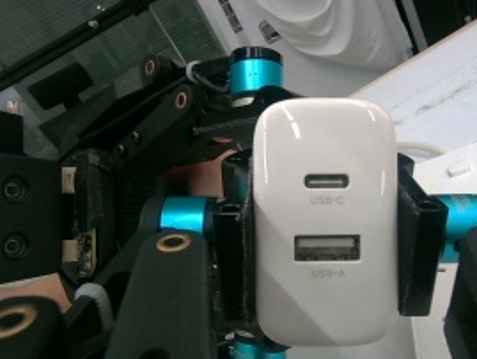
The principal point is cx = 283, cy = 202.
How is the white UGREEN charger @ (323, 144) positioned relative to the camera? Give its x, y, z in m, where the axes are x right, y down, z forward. (0.009, -0.013, 0.086)
